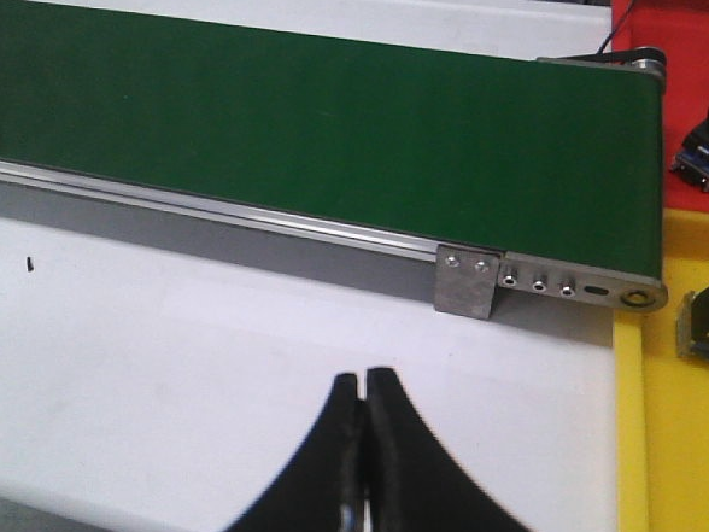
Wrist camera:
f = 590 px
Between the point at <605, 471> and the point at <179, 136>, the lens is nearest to the point at <605, 471>.
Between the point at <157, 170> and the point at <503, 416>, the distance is twenty-four centimetres.
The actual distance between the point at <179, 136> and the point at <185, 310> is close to eleven centimetres.
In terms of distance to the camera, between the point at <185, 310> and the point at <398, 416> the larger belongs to the point at <185, 310>.
